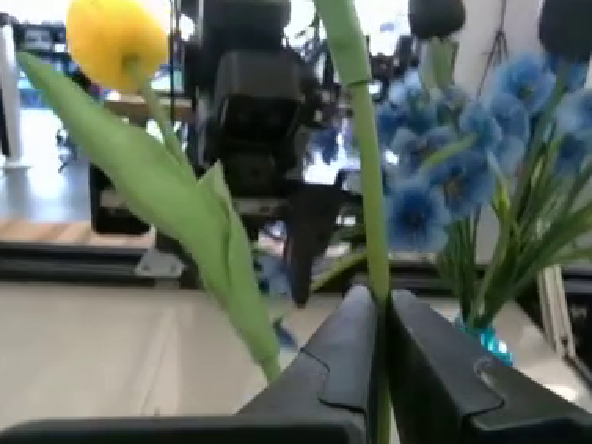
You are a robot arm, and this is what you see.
[request] Say the depth of the surface at <209, 58>.
[reply] 334 mm.
[request] Which has the larger depth value, the surface at <33, 195> or the surface at <332, 0>?
[reply] The surface at <33, 195>.
[request] Which of these is closer to the viewer: the surface at <481, 333> or the surface at <36, 361>?
[reply] The surface at <481, 333>.
[request] Of the surface at <165, 317> and the surface at <38, 159>, which is a longer way from the camera?
[reply] The surface at <38, 159>.
[request] Work out how far the surface at <36, 361> is from the surface at <481, 333>.
[reply] 369 mm.
